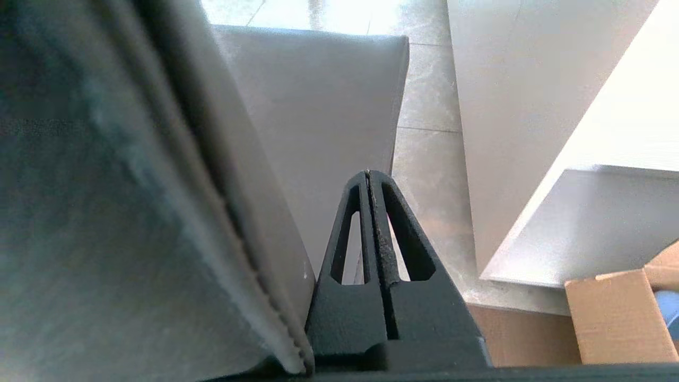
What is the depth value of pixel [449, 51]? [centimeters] about 145.2 centimetres
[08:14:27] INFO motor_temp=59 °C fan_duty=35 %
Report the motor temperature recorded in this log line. The motor temperature is 59 °C.
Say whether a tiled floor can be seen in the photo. Yes, it can.
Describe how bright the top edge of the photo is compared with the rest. The floor at the top is very bright and partly washed out by glare.
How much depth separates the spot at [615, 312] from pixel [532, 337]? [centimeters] about 13.7 centimetres
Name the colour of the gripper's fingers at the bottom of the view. Black.
